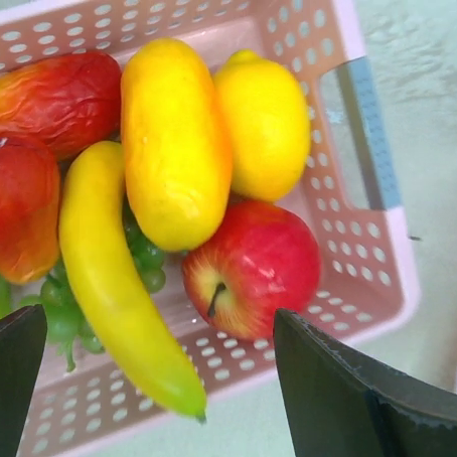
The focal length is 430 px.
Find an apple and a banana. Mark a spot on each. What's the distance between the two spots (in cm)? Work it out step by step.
Apple: pixel (251, 267), depth ≈ 22.4 cm
Banana: pixel (115, 291), depth ≈ 20.4 cm
Difference in the image plane ≈ 6.8 cm
Depth difference = 22.4 - 20.4 = 2.0 cm
Total distance = √(difference in the image plane² + depth difference²) = √(6.8² + 2.0²) = 7.1 cm
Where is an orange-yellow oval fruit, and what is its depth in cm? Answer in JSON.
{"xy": [174, 141], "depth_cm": 19.6}
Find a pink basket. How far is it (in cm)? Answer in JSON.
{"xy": [391, 287], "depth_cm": 24.4}
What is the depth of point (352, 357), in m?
0.098
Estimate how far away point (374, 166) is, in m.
0.225
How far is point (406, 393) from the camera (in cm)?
7.7
